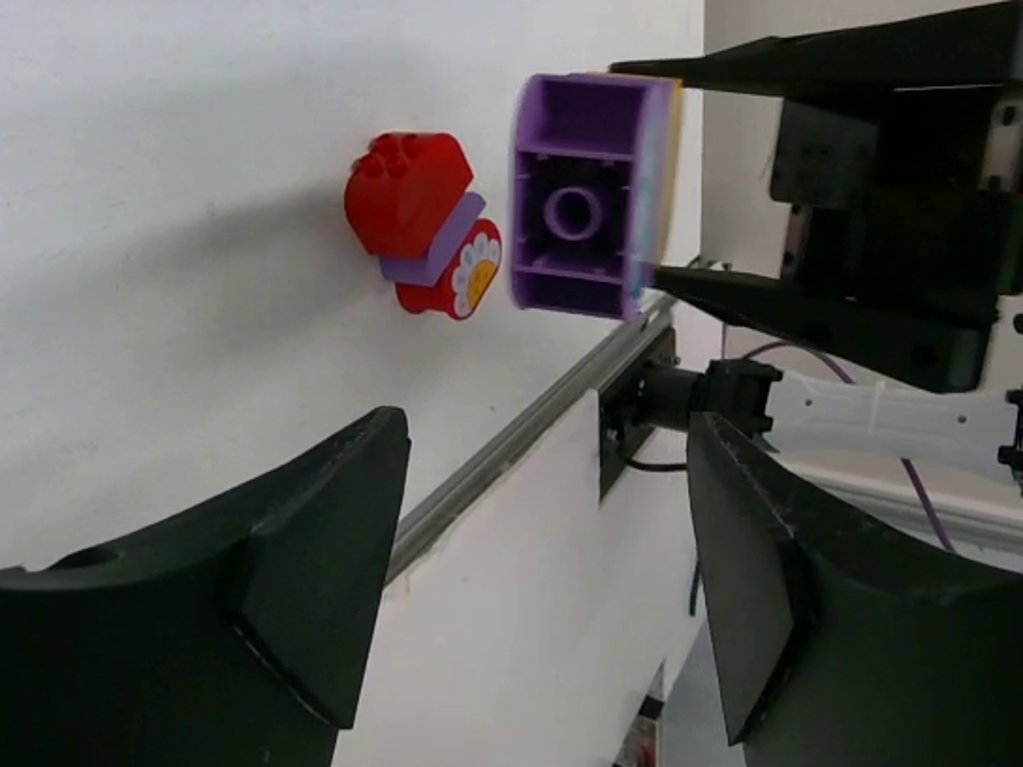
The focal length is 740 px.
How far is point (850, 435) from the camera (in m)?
0.605
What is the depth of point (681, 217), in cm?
81.8
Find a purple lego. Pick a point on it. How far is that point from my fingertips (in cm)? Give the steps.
Where the fingertips would meet: at (544, 426), depth ≈ 14.9 cm
Purple lego: at (420, 271), depth ≈ 37.6 cm
Forward = object depth - fingertip depth = 37.6 - 14.9 = 22.7 cm
Right of the fingertips ≈ -7.1 cm
Down from the fingertips ≈ -5.3 cm
Distance = √(forward² + right² + down²) = √(22.7² + (-7.1)² + (-5.3)²) = 24.4 cm
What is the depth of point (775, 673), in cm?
8.4
